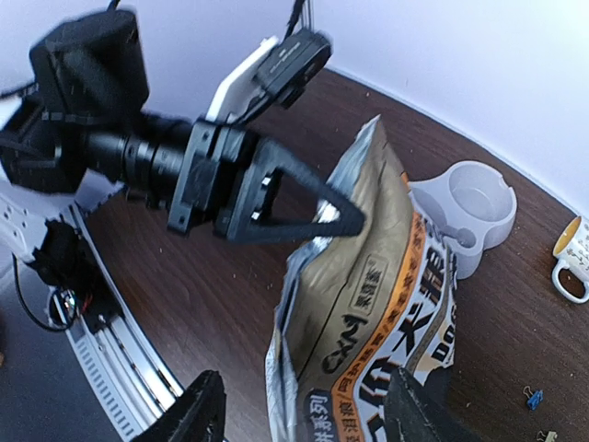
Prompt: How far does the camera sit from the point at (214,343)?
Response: That's 0.400 m.

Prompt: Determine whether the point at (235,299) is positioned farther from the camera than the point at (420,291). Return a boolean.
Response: True

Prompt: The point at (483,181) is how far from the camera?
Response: Estimated at 0.495 m.

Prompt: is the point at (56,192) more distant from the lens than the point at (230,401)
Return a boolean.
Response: False

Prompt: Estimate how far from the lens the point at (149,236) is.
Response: Approximately 0.507 m.

